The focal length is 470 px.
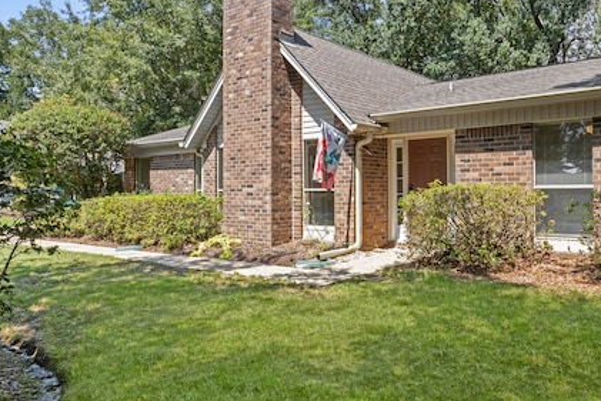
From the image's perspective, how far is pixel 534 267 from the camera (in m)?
7.24

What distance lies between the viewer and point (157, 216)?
11774 millimetres

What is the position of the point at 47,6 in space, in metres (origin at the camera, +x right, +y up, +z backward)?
(-20.21, 15.73, -40.42)

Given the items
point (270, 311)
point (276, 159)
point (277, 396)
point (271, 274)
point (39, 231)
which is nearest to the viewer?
point (277, 396)

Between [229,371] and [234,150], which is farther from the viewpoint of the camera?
[234,150]

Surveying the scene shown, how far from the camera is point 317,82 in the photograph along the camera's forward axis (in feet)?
33.4

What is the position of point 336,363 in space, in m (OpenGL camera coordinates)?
(0.32, -1.39, -4.09)

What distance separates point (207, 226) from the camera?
1189 cm

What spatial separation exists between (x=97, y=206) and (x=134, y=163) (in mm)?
4368

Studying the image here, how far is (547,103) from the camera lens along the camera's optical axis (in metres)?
7.92

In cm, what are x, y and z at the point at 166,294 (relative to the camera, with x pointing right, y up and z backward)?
(-183, -130, -686)

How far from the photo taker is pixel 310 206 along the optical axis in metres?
10.9

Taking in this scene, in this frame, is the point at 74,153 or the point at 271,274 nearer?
the point at 271,274

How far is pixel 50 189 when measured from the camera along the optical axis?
4342 millimetres

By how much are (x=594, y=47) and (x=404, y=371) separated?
2189 centimetres

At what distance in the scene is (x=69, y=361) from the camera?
4569 millimetres

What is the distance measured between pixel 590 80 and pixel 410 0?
14.4m

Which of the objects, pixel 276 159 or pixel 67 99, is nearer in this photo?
pixel 276 159

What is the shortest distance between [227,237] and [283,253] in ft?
5.67

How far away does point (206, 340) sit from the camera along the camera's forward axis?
4.86 meters

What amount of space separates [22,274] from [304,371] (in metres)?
7.04

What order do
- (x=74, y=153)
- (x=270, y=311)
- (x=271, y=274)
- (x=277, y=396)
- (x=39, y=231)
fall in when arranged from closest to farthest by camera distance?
(x=277, y=396)
(x=39, y=231)
(x=270, y=311)
(x=271, y=274)
(x=74, y=153)

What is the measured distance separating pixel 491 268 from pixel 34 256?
980 cm
